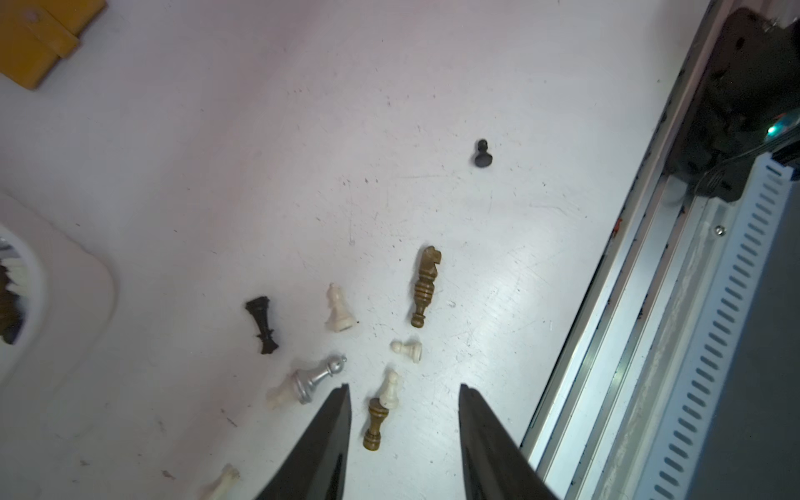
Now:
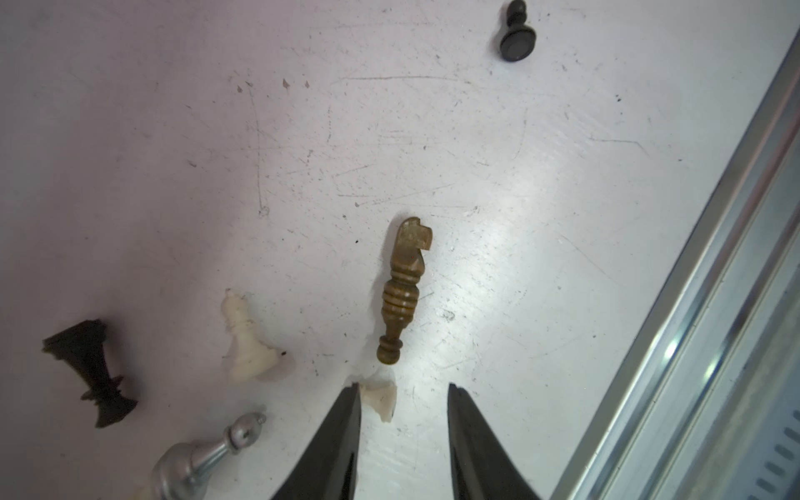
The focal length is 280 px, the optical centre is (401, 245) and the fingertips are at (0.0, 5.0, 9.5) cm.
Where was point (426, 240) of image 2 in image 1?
[438, 258]
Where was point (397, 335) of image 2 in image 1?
[422, 311]
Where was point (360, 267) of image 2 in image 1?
[401, 274]
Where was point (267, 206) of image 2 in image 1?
[353, 240]
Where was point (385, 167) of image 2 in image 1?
[415, 221]
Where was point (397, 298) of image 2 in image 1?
[422, 288]
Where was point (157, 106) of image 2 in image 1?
[304, 191]
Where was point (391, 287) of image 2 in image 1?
[419, 282]
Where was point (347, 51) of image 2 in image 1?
[397, 165]
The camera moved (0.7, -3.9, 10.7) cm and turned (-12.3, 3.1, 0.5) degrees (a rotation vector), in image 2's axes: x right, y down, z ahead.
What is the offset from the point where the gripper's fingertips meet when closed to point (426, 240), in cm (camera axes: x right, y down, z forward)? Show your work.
Same point in image 1: (438, 258)
Lens distortion: small
Without the rotation = (438, 258) rotated by (12.3, -3.1, -0.5) degrees = (423, 197)
Disparity in y = 197 − 240 = -43 px
Pixels from centre = 197 − 245 = -48 px
Depth = (focal length × move down − pixels from centre × move ahead) ÷ disparity = (280 × (-3.9) − (-48) × 10.7) ÷ (-43) = (-1092 − (-513.6)) ÷ (-43) = -578.4 ÷ (-43) = 13.5 cm
Right of the camera = (x − centre x) × depth ÷ focal length = (426 − 401) × 13.5 ÷ 280 = 1.2 cm
Down from the camera = (y − centre y) × depth ÷ focal length = (240 − 245) × 13.5 ÷ 280 = -0.2 cm
From the fingertips = (right, down, depth) − fingertips = (1.2, -0.2, 13.5) − (0.0, 5.0, 9.5) = (1.2, -5.2, 4.0) cm
Between the fingers? no
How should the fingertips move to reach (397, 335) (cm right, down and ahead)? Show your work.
Same point in image 1: (422, 311)
Lens distortion: small
Without the rotation = (422, 311) rotated by (12.3, -3.1, -0.5) degrees = (407, 249)
Disparity in y = 249 − 335 = -86 px
Pixels from centre = 249 − 245 = 4 px
Depth = (focal length × move down − pixels from centre × move ahead) ÷ disparity = (280 × (-3.9) − 4 × 10.7) ÷ (-86) = (-1092 − 42.8) ÷ (-86) = -1134.8 ÷ (-86) = 13.2 cm
Right of the camera ≈ -0.2 cm
Down from the camera ≈ 4.0 cm
From the fingertips = (right, down, depth) − fingertips = (-0.2, 4.0, 13.2) − (0.0, 5.0, 9.5) = (-0.2, -1.0, 3.7) cm
Between the fingers? no
